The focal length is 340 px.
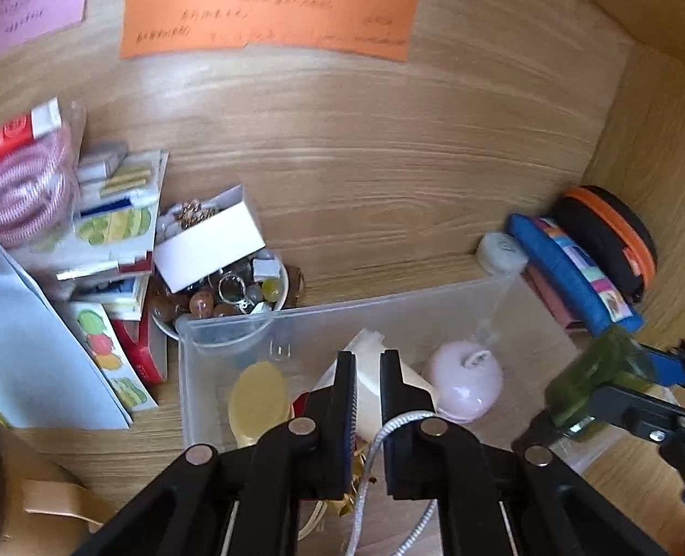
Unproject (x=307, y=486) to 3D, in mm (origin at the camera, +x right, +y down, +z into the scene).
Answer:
(-9, 48, 68)

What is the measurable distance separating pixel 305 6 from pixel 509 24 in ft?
0.58

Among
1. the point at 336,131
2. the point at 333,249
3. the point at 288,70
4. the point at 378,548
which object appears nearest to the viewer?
the point at 378,548

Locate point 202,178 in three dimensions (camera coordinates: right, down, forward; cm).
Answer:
(-10.7, -7.5, 23.2)

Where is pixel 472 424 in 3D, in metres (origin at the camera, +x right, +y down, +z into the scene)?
(0.101, 0.117, 0.234)

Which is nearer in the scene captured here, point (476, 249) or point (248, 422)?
point (248, 422)

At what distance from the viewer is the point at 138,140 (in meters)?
0.19

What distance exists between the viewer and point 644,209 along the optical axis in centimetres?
27.7

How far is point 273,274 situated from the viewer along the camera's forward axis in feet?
0.80

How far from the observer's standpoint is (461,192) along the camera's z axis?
12.79 inches

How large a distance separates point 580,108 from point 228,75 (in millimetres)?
369

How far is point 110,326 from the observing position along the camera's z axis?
0.15 meters

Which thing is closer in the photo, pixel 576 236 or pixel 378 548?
pixel 378 548

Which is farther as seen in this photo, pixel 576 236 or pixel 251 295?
pixel 576 236

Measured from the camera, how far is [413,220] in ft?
1.08

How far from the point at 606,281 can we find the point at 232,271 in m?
0.37

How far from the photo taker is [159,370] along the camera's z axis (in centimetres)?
20.1

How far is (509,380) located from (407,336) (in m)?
0.10

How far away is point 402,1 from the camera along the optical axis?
0.18 metres

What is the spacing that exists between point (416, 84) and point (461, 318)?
19.3 centimetres

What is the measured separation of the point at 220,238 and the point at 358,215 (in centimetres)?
14.4

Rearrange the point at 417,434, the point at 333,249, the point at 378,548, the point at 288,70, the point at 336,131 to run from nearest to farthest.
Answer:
1. the point at 417,434
2. the point at 378,548
3. the point at 288,70
4. the point at 336,131
5. the point at 333,249

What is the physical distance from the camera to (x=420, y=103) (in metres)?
0.24
